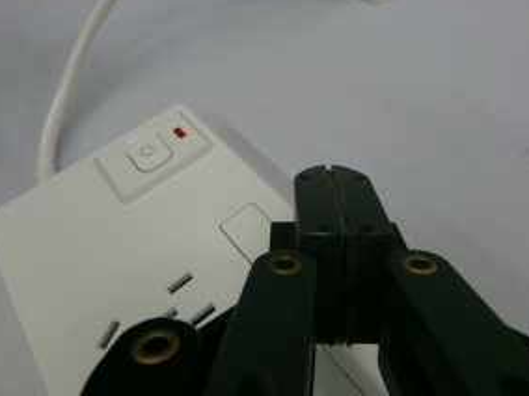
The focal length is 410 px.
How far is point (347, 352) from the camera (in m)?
0.087
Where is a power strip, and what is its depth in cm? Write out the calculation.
Position in the image: (127, 242)
Endpoints: (20, 314), (256, 175)
Size in pixels = sqrt((256 - 20)^2 + (314 - 175)^2) = 274 px
Physical size ≈ 8.3 cm
Distance = focal length * physical size / size in pixels = 410 * 8.3 / 274 = 12.4 cm
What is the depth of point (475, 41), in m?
0.213
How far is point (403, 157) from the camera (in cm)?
17.1
